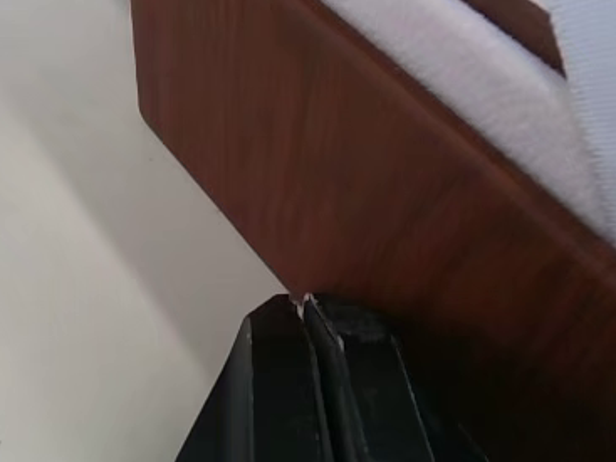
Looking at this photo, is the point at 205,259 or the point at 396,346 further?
the point at 205,259

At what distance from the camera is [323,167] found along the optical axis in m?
0.085

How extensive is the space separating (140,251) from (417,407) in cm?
6.3

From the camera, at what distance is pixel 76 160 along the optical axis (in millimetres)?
122

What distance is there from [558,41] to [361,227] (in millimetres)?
31

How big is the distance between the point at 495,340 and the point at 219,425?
3.2 centimetres

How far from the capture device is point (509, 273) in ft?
0.225

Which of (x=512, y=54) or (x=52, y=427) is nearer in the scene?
(x=512, y=54)

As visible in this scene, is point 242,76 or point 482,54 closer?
point 482,54

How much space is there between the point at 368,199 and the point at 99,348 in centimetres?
5.1

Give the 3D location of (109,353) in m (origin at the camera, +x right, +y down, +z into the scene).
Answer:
(-0.032, 0.020, 0.102)

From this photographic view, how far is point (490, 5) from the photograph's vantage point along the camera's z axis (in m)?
0.067

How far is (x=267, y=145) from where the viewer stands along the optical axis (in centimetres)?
9.3

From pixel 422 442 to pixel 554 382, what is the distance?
0.70 inches

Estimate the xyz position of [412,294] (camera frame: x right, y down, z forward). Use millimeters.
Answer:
(12, 8, 81)

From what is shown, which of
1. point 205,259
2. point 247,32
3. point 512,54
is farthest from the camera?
point 205,259

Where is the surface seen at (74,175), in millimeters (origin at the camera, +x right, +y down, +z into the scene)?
(-44, -10, 120)

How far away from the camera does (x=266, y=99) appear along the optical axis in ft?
0.291

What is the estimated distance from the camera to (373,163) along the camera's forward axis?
3.03 inches

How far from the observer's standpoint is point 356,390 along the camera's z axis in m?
0.065

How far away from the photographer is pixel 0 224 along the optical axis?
11.2cm

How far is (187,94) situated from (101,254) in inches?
1.23

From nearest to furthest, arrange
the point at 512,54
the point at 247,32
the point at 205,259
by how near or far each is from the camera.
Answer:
the point at 512,54, the point at 247,32, the point at 205,259
